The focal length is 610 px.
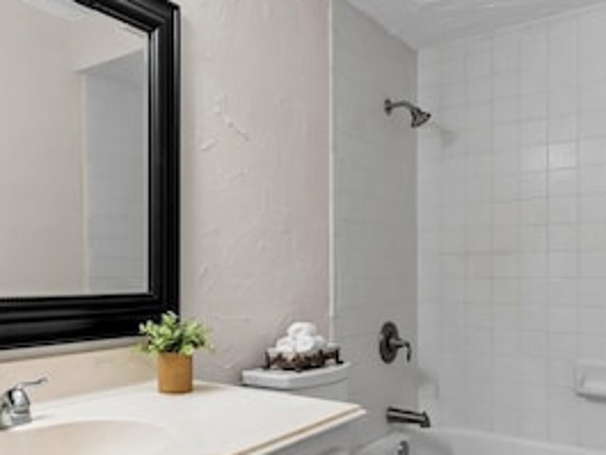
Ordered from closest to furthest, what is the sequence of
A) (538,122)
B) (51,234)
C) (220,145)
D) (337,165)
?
1. (51,234)
2. (220,145)
3. (337,165)
4. (538,122)

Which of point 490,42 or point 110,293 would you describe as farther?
point 490,42

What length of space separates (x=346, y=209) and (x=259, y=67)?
0.66 m

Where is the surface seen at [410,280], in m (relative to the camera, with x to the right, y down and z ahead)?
(0.47, 0.25, 2.80)

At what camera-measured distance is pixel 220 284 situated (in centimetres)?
168

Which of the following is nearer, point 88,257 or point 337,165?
point 88,257

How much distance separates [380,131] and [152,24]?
4.23 ft

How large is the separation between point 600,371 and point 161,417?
197 cm

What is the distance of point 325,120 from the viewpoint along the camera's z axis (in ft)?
7.23

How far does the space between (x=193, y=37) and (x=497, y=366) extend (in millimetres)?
1885

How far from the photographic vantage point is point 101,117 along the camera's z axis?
4.47 feet

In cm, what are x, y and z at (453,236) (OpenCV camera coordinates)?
(66, 5, 283)

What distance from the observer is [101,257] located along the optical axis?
1338 mm

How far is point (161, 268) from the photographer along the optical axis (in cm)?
147

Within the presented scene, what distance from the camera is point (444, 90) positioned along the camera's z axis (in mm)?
2889

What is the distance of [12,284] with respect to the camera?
1.16 m

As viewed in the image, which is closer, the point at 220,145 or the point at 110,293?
the point at 110,293

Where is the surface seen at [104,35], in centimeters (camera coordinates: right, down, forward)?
(-46, -43, 138)

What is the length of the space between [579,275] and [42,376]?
2124 millimetres

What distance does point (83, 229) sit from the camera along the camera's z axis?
1.31 m

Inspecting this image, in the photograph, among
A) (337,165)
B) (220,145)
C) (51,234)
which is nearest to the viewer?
(51,234)

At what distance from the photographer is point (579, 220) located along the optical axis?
2.57 meters

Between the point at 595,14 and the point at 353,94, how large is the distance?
1016mm
